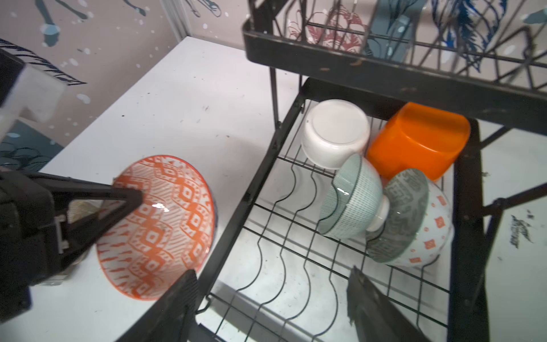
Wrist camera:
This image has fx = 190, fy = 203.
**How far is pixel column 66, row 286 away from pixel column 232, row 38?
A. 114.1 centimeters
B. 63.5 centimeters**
B

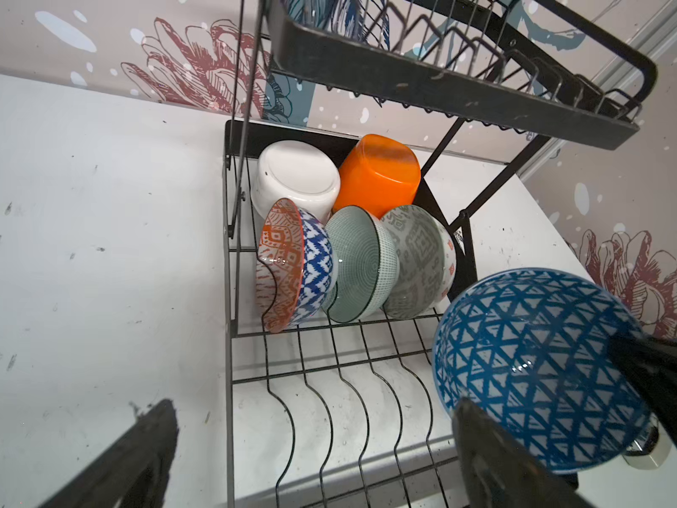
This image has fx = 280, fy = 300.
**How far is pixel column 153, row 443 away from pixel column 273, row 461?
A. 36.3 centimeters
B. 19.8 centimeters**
B

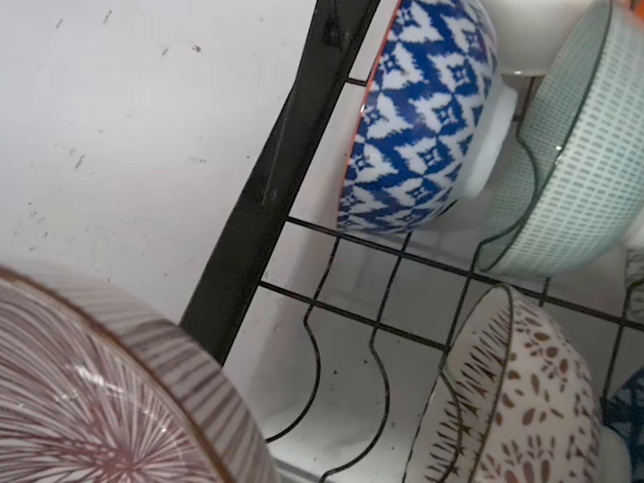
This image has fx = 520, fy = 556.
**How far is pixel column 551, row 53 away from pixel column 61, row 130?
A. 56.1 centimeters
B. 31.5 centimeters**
B

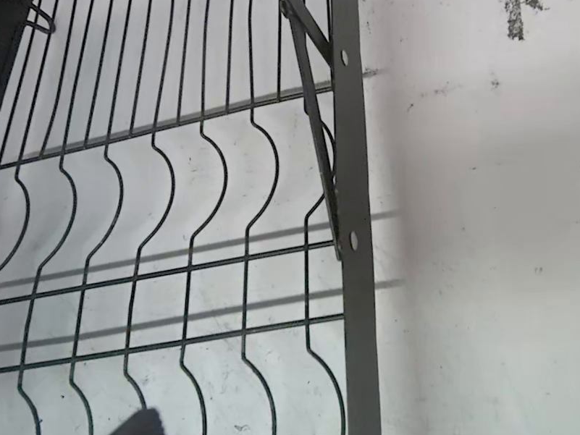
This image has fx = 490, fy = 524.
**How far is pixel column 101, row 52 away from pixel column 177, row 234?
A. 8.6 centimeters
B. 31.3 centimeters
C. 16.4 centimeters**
C

